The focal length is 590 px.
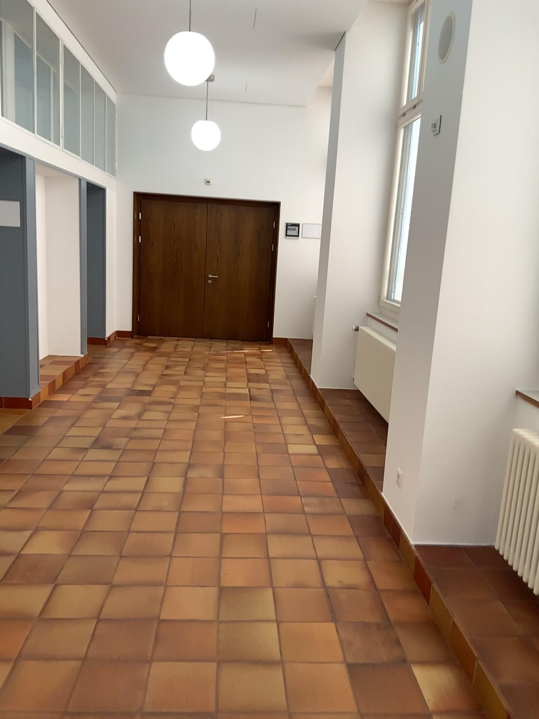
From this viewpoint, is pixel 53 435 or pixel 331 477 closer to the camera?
pixel 331 477

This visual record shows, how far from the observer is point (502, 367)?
2938mm

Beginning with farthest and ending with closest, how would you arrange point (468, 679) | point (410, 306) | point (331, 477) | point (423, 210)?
1. point (331, 477)
2. point (410, 306)
3. point (423, 210)
4. point (468, 679)

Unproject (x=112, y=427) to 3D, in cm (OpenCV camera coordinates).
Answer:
(-127, 61, 483)

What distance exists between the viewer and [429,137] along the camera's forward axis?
2893 mm

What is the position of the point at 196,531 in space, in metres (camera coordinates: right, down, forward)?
(-0.39, 0.98, 3.25)

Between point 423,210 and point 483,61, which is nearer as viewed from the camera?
point 483,61

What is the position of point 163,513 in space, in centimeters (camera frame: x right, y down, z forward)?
(-61, 93, 342)

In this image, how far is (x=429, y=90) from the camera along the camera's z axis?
288cm

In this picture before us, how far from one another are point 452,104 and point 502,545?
2.05 metres

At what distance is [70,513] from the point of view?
3.36 metres

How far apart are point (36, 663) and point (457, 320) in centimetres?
230

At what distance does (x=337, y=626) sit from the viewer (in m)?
2.51

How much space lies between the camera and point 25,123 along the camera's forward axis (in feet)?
15.5

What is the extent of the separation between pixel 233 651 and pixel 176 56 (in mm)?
3968

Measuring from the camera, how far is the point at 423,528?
3111mm

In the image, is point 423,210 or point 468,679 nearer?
point 468,679

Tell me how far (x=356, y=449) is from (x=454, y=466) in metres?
1.59

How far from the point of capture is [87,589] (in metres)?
2.66

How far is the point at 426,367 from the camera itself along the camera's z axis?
2928 mm

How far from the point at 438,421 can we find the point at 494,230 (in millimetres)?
958

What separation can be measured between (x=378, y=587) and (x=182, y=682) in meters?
1.07

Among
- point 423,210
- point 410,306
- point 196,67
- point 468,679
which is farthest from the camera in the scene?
point 196,67
